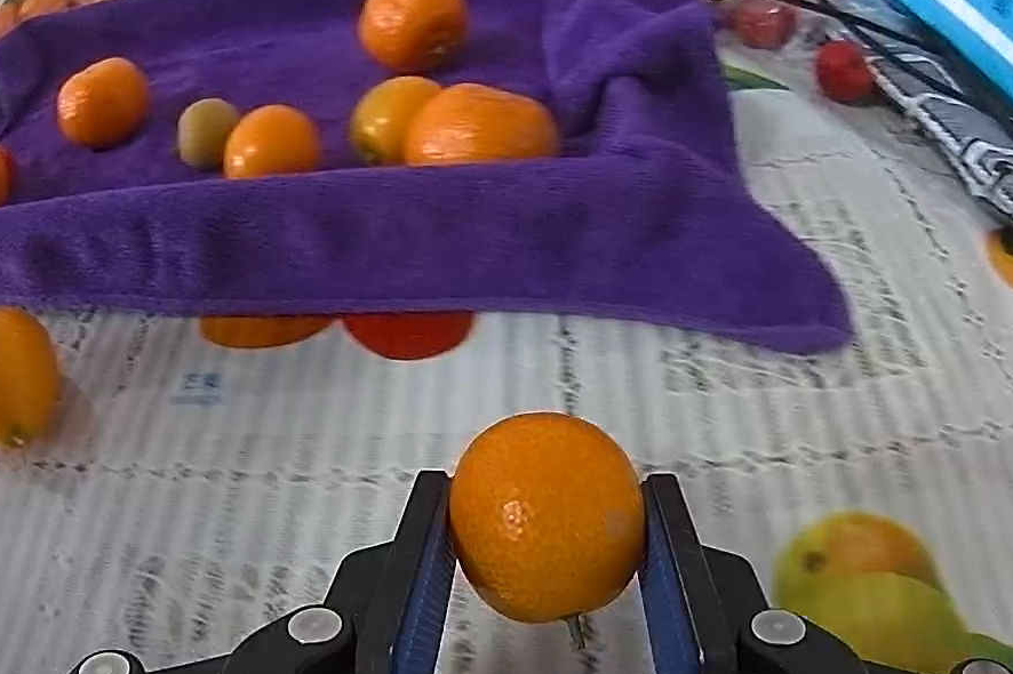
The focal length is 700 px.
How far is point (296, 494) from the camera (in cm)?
14.8
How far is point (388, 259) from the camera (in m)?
0.177
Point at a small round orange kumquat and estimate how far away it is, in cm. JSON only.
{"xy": [543, 519], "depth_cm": 9.8}
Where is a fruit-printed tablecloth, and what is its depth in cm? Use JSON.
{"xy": [876, 430], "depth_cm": 15.8}
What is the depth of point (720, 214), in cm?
17.2
